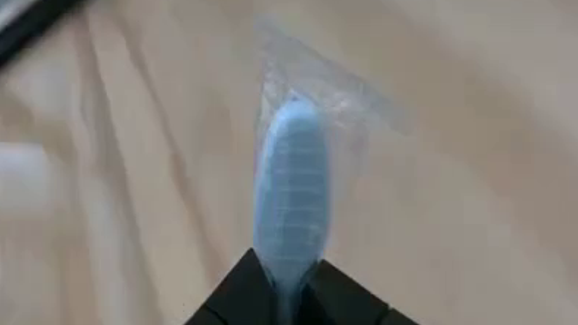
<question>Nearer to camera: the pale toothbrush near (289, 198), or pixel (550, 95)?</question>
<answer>The pale toothbrush near (289, 198)</answer>
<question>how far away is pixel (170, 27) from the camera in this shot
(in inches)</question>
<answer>Around 17.8 in</answer>
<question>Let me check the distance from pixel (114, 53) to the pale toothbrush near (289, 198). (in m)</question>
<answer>Around 0.440 m</answer>
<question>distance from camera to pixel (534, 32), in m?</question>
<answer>Around 0.279 m</answer>
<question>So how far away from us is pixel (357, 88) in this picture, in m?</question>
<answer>Around 0.310 m</answer>
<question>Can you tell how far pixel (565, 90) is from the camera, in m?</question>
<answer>Around 0.253 m</answer>
